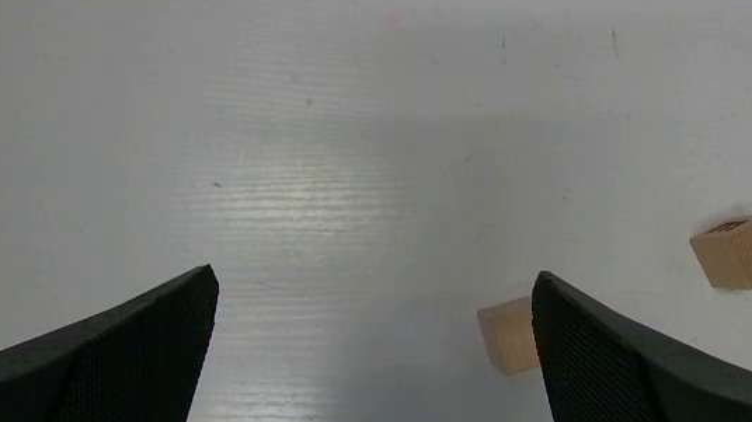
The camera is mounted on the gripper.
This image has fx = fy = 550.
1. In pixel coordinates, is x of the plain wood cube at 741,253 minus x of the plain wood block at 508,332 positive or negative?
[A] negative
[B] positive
[B] positive
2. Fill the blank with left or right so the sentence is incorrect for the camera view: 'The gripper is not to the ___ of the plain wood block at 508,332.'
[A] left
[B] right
[A] left
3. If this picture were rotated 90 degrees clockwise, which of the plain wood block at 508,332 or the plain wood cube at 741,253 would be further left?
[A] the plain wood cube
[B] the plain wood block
[B] the plain wood block
